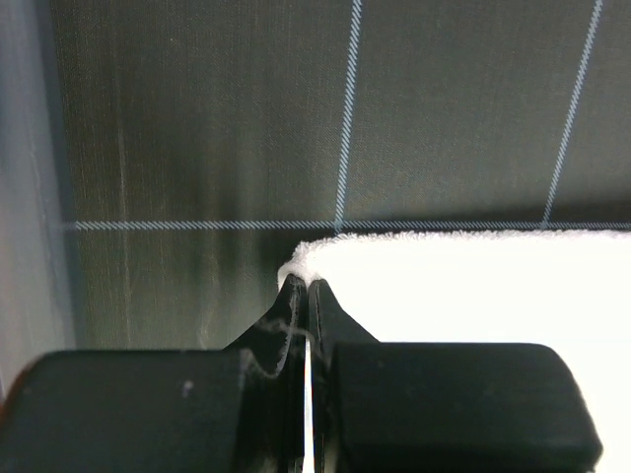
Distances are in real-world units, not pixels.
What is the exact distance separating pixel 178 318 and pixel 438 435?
0.147 metres

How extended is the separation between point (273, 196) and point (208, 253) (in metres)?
0.034

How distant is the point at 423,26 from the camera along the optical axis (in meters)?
0.145

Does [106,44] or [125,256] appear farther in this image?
[125,256]

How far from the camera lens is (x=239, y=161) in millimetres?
146

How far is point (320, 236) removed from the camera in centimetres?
16.2

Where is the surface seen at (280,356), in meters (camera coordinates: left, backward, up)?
(0.007, -0.074, -0.023)

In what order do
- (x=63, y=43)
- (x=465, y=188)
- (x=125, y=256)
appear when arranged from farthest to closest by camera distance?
(x=465, y=188), (x=125, y=256), (x=63, y=43)

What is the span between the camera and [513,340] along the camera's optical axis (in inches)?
7.40

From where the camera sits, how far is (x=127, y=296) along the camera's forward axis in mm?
152

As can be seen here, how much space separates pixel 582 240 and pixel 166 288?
19.1cm

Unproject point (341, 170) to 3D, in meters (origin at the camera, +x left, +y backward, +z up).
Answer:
(-0.010, -0.155, 0.027)

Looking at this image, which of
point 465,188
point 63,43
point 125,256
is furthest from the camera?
point 465,188

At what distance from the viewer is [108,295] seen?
0.493 feet

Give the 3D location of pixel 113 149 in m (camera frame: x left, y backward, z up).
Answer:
(0.071, -0.135, 0.031)

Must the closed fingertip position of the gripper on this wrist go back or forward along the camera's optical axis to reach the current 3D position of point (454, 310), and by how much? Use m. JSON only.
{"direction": "forward", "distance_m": 0.029}

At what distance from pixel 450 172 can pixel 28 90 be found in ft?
0.516

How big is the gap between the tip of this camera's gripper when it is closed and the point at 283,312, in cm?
4.5

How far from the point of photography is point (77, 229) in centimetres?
14.0

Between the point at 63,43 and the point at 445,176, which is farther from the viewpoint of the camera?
the point at 445,176

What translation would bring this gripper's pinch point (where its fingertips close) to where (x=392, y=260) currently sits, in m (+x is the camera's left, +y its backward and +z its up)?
(-0.036, -0.019, 0.009)

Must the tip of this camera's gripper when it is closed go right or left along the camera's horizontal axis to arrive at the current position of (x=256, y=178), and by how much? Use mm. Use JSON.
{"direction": "left", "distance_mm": 20}

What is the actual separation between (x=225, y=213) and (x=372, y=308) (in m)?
0.075

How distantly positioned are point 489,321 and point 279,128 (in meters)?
0.131

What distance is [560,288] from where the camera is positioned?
187 mm

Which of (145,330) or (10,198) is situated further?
(145,330)

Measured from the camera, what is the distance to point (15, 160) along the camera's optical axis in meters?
0.126
